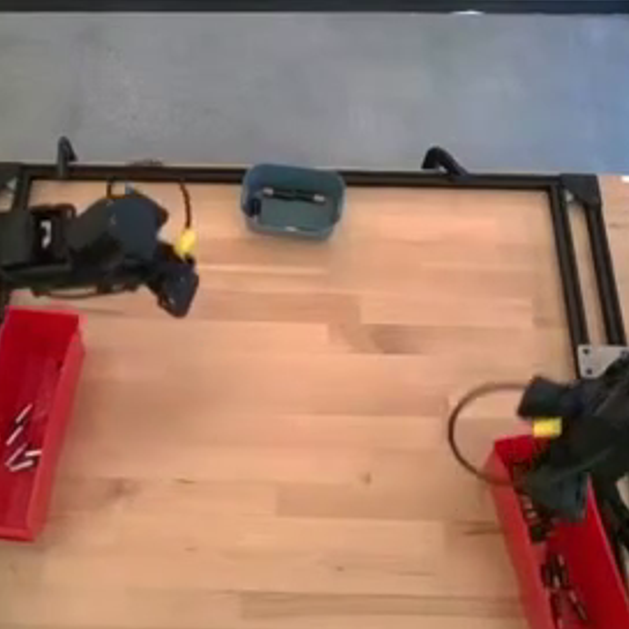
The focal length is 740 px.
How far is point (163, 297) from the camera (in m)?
0.835
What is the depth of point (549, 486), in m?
0.721
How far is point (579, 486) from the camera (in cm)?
74.0
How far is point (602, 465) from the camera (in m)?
0.667
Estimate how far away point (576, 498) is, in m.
0.727
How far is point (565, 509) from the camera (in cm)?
72.0
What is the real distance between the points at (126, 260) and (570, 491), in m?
0.523
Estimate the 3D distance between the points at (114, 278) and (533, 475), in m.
0.490
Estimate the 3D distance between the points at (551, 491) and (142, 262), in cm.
49.6
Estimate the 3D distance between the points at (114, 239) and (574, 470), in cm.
52.5
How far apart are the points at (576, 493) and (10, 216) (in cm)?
62.6
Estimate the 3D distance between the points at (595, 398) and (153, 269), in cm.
50.2
